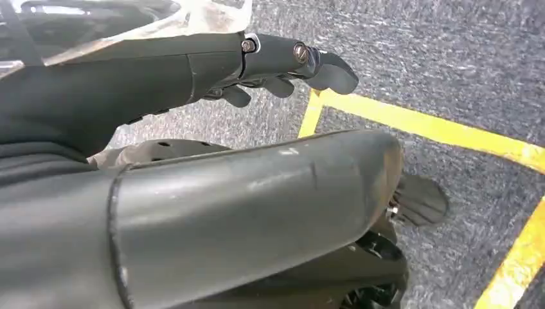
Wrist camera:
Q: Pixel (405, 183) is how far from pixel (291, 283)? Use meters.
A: Approx. 0.520m
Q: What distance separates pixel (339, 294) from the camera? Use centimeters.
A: Approx. 19.0cm
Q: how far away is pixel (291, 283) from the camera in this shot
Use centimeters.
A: Approx. 16.9cm
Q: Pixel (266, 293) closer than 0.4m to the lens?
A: Yes
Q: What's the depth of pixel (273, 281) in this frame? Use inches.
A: Approx. 6.5in
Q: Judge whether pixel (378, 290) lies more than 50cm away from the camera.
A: No
